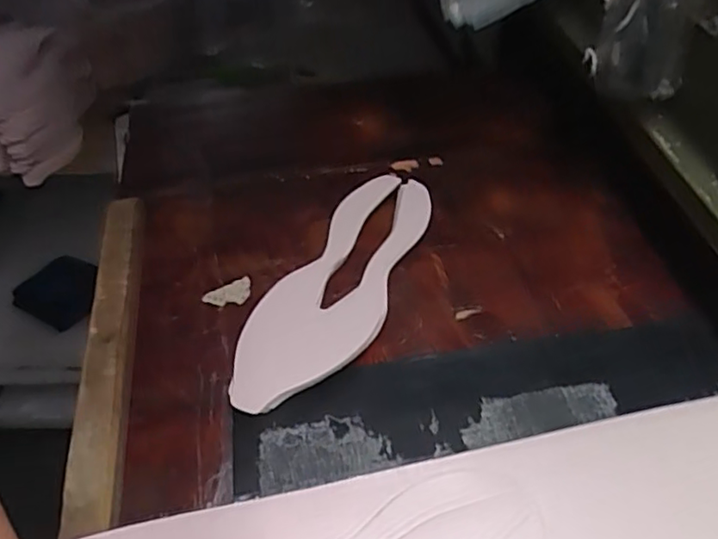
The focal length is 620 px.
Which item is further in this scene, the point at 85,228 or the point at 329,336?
the point at 85,228

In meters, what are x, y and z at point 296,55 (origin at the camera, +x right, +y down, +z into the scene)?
(-0.104, -0.357, 1.031)

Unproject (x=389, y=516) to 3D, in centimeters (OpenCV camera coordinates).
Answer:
(1.9, 15.5, 38.7)

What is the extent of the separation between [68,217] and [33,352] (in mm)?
282

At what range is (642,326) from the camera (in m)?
0.514

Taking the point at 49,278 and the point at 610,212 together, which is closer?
the point at 610,212

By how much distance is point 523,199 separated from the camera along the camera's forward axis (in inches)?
24.66

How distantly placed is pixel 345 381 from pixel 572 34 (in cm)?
45.6

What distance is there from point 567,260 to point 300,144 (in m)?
0.319

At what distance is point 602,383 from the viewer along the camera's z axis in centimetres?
47.2

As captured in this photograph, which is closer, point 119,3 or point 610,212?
point 610,212

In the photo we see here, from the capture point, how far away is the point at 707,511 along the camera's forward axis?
0.396 meters

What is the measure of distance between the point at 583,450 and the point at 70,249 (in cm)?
123.2

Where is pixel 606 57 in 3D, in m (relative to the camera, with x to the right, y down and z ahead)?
(0.210, -0.180, 0.523)

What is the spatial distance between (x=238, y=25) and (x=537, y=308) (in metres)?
0.907

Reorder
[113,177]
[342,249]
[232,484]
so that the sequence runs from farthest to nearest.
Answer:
[113,177], [342,249], [232,484]

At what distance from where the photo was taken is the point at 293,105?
30.86 inches

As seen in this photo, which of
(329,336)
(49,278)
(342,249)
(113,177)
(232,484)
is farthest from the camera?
(49,278)

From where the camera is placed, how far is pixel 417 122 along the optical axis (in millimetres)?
713

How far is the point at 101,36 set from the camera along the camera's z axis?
103.5cm

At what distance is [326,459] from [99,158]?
0.769 meters

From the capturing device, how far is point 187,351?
0.509 meters

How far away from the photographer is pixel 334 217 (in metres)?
0.596
